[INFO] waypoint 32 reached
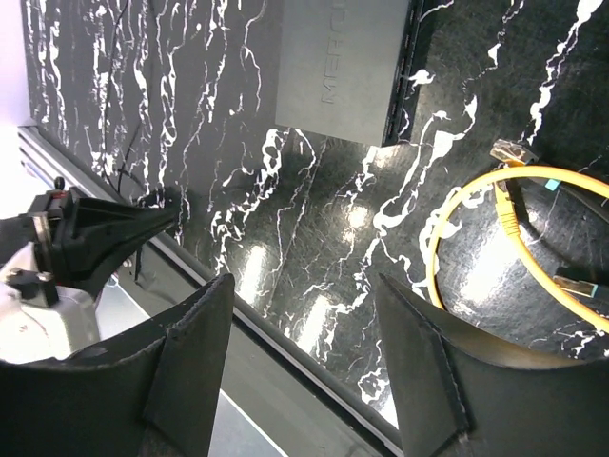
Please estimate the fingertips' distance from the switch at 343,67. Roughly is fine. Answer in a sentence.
Distance from the claw tips to the switch at 343,67 is estimated at 180 mm.

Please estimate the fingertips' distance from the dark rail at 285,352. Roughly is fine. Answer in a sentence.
The gap between the jaw tips and the dark rail at 285,352 is about 303 mm.

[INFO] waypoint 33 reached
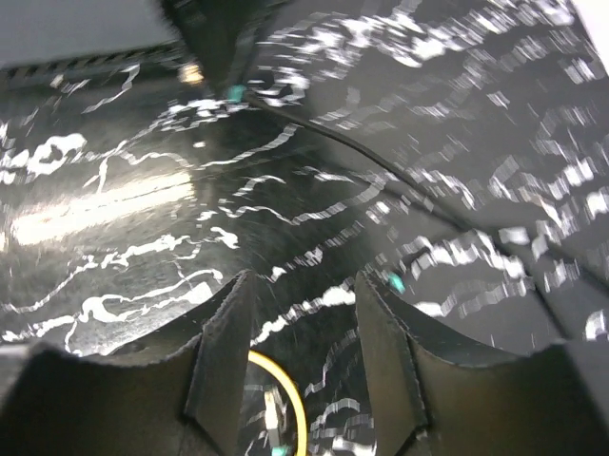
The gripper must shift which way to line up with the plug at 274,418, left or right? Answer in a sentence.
The lateral correction needed for the plug at 274,418 is to the left.

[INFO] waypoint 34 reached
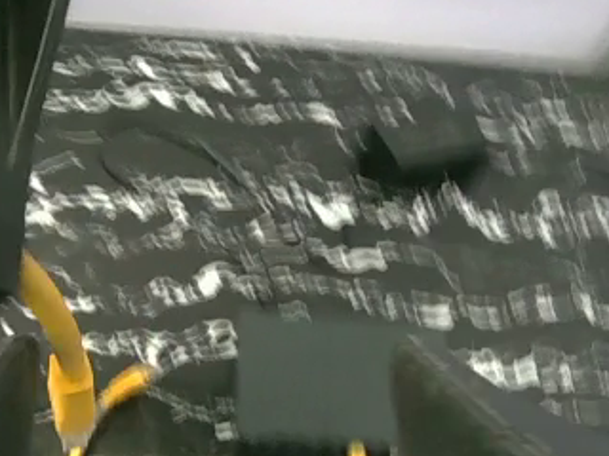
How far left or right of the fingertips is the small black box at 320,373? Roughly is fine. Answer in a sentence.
In the left-right direction, the small black box at 320,373 is displaced from the claw by 73 mm to the right.

